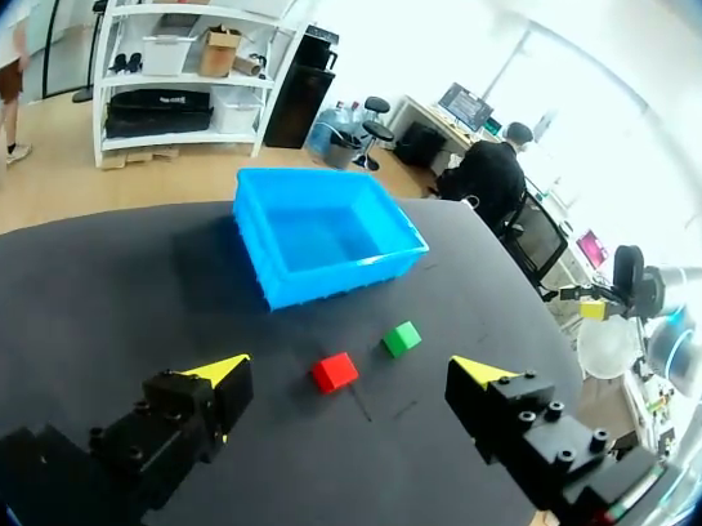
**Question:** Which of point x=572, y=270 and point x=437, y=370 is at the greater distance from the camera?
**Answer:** Point x=572, y=270 is more distant.

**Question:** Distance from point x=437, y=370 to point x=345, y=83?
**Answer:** ~2.31 m

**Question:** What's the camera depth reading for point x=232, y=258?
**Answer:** Somewhere near 0.30 m.

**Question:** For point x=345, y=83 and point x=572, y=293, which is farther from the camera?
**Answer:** Point x=345, y=83 is more distant.

